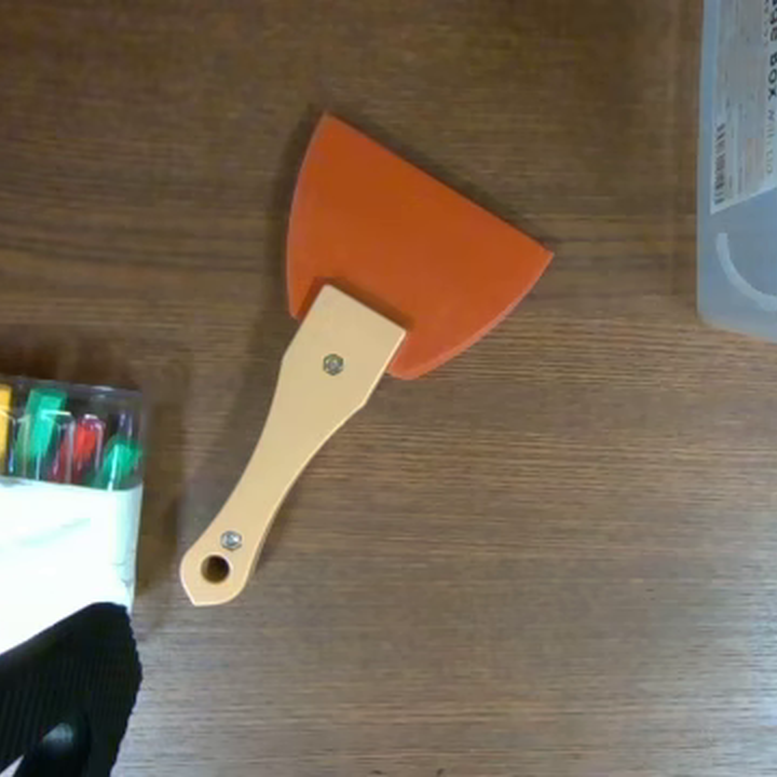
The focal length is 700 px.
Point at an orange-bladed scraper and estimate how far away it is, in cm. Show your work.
Position in the image: (415, 270)
Edges: (187, 590), (440, 183)
Span in pixels = sqrt((440 - 187)^2 + (590 - 183)^2) = 479 px
Physical span ≈ 17.6 cm
Depth = focal length * physical span / span in pixels = 700 * 17.6 / 479 = 25.7 cm
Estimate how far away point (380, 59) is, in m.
0.257
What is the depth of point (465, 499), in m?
0.275
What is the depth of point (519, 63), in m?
0.259
